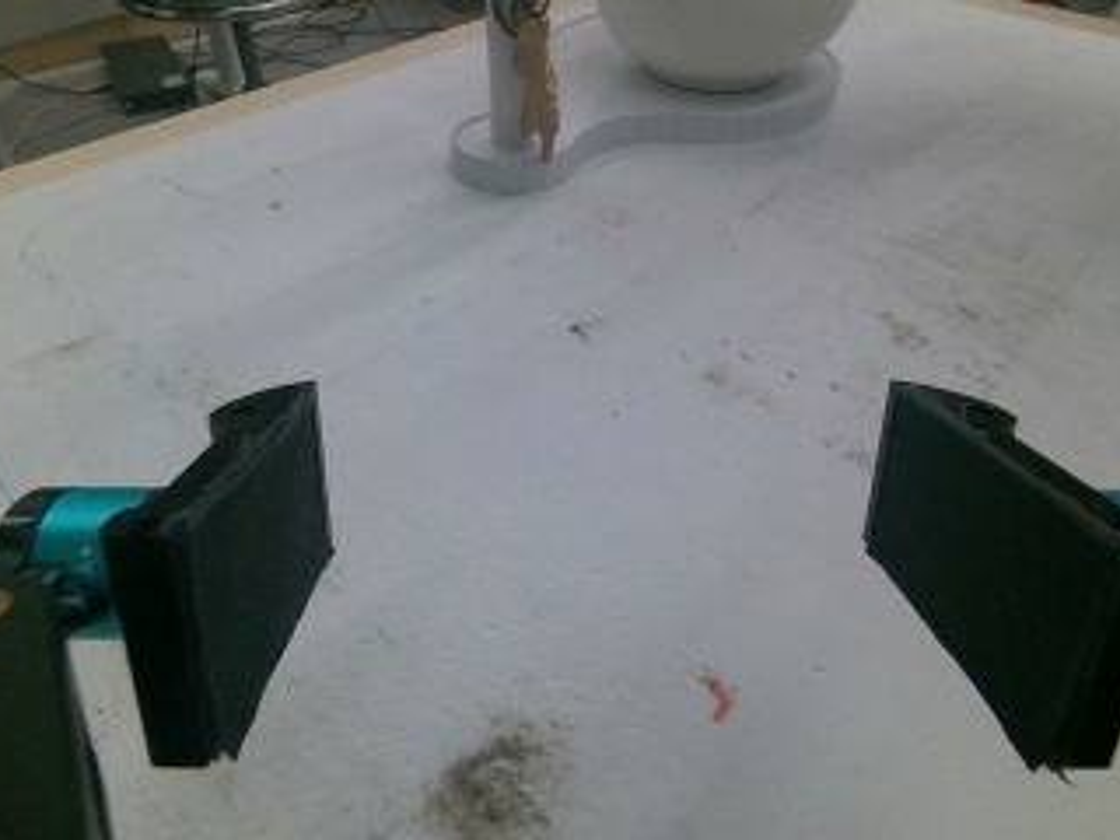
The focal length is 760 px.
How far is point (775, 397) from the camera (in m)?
0.246
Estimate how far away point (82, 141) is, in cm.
174.9
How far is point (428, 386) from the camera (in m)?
0.248
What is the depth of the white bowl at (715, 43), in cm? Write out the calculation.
Real span ≈ 9.8 cm
Opposite edges: (621, 45), (824, 45)
Span in the image = 824 − 621 = 203 px
Depth = focal length × real span ÷ span in the image = 760 × 9.8 ÷ 203 = 36.7 cm
